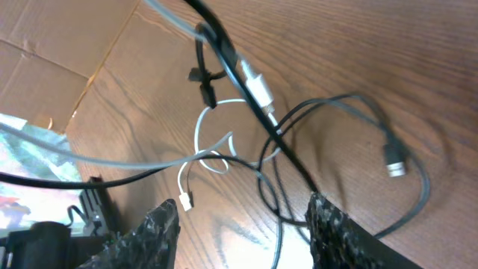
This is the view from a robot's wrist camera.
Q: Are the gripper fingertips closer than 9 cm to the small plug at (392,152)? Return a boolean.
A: false
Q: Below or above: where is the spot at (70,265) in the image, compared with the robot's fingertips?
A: below
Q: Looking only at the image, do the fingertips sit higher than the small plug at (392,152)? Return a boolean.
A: false
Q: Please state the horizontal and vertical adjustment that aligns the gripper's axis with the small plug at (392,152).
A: right: 15.9 cm / down: 4.9 cm
